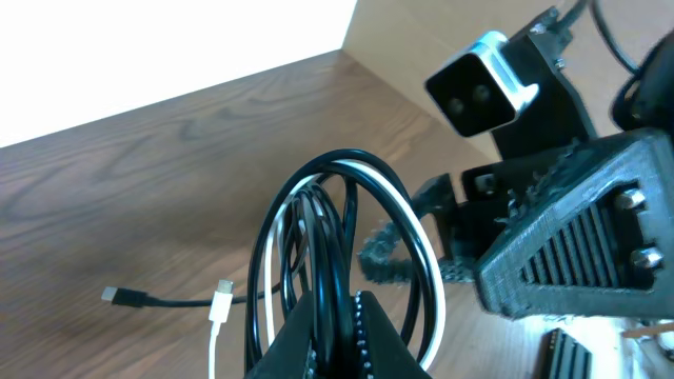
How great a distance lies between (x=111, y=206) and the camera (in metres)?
0.435

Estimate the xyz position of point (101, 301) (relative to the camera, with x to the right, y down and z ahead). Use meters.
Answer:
(-0.257, 0.121, 0.365)

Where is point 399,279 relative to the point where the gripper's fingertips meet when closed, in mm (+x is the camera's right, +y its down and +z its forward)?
(32, 13, 82)

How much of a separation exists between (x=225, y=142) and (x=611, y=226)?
54.8 centimetres

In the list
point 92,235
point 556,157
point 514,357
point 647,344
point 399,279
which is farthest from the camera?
point 647,344

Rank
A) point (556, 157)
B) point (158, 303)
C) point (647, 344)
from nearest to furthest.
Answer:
point (556, 157)
point (158, 303)
point (647, 344)

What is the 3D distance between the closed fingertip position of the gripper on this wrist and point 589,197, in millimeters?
92

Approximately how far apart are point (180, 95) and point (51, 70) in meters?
0.203

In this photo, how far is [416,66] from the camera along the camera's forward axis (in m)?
0.850

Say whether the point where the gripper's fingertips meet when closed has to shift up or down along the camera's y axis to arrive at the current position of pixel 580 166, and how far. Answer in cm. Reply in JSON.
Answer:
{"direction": "up", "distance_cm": 4.2}

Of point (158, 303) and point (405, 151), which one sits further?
point (405, 151)

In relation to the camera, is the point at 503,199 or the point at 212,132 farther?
the point at 212,132

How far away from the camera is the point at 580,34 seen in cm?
63.1

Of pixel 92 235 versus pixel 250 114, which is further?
pixel 250 114

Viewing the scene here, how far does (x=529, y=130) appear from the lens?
0.177m

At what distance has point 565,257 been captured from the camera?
0.378 ft

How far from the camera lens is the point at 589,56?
2.094 ft

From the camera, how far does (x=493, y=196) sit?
0.648ft

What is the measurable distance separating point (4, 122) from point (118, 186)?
0.148 m

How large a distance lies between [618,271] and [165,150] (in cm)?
55.2

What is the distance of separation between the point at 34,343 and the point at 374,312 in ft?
1.326

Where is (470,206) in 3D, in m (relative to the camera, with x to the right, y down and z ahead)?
(0.080, 0.010, 0.208)

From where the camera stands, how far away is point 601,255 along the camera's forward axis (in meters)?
0.119

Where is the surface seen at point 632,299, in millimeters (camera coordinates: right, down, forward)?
(100, 37, 116)

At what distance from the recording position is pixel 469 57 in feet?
0.531

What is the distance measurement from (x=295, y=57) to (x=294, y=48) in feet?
0.090

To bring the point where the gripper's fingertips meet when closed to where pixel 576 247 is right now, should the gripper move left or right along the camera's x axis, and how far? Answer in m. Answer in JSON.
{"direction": "right", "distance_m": 0.082}
